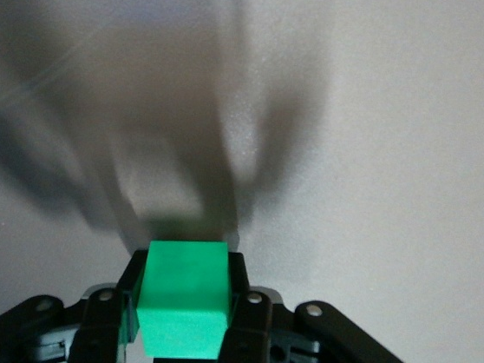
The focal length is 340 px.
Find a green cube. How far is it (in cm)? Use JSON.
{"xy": [185, 298], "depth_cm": 12.6}
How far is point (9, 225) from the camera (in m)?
0.155
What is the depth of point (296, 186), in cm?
14.2
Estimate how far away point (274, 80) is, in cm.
11.8
